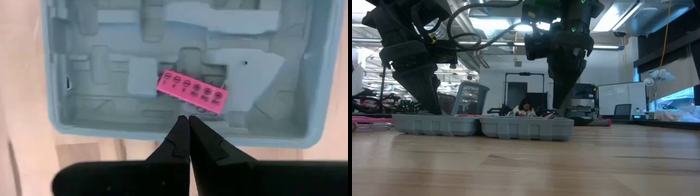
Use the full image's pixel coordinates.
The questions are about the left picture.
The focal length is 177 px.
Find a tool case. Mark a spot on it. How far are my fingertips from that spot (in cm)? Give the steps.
Where the fingertips would meet: at (190, 128), depth ≈ 10.9 cm
Tool case: at (185, 76), depth ≈ 12.9 cm
Forward = object depth − fingertip depth = 12.9 − 10.9 = 2.0 cm
Right of the fingertips ≈ -0.2 cm
Down from the fingertips ≈ -3.4 cm
Straight-line distance = √(forward² + right² + down²) = √(2.0² + (-0.2)² + (-3.4)²) = 3.9 cm
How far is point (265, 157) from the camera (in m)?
0.155
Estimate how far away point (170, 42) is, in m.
0.133
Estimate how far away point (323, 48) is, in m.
0.123
